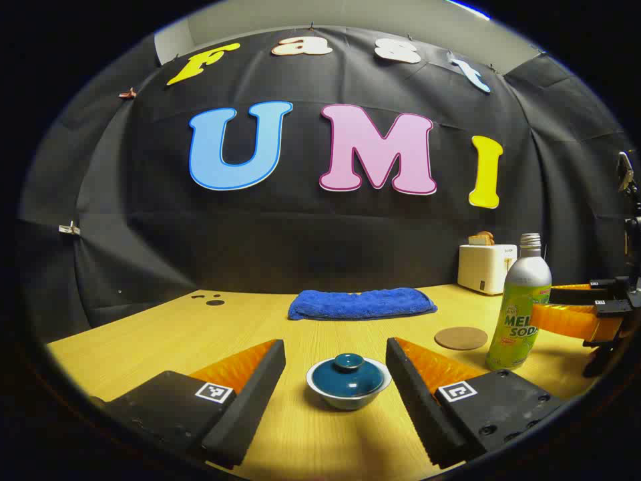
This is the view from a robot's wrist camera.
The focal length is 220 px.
lens-to-spot at x=232, y=298 distance:
54.8 centimeters
the spot at x=439, y=186 depth:
53.9 centimeters
distance camera to the spot at x=435, y=308:
38.6 centimeters
distance from camera to the spot at x=278, y=193:
55.7 centimeters
sensor-to-spot at x=228, y=351 distance:
25.5 centimeters
camera-to-spot at x=486, y=115 distance:
46.6 centimeters
the spot at x=295, y=170 depth:
55.0 centimeters
3D distance between the spot at x=439, y=186 and the spot at x=232, y=298:
70.2 centimeters
